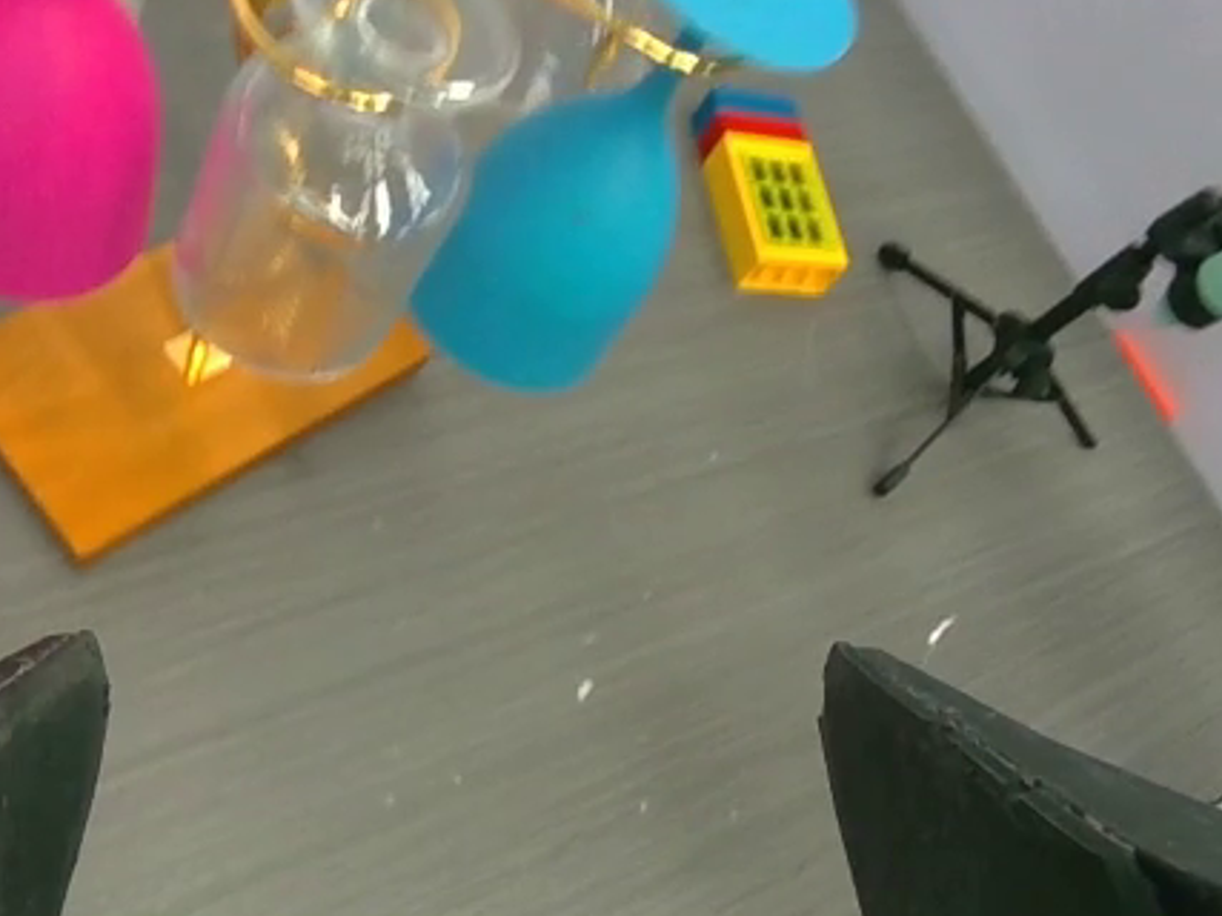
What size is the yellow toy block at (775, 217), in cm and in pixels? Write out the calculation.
True span ≈ 10.6 cm
Edges: (750, 136), (799, 292)
Apparent span = √((799 - 750)² + (292 - 136)²) = 164 px
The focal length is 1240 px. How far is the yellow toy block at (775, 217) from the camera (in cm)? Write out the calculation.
Depth = focal length · true span / apparent span = 1240 · 10.6 / 164 = 80.1 cm
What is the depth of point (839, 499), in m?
0.726
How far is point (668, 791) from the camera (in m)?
0.609
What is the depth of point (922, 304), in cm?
82.4
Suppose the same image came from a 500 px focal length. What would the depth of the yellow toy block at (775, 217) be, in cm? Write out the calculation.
Depth = focal length · true span / apparent span = 500 · 10.6 / 164 = 32.3 cm
